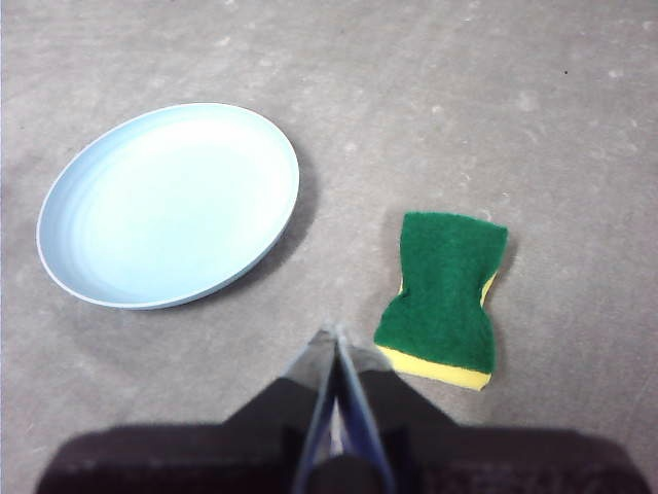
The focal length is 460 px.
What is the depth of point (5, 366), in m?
0.314
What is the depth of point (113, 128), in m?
0.443
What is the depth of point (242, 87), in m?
0.457
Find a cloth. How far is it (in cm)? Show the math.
Pixel: (445, 297)
Endpoints: (428, 378), (466, 216)
Size in pixels = sqrt((466 - 428)**2 + (378 - 216)**2) = 166 px
True size ~ 10.3 cm
Distance from the camera = focal length * true size / size in pixels = 460 * 10.3 / 166 = 28.5 cm
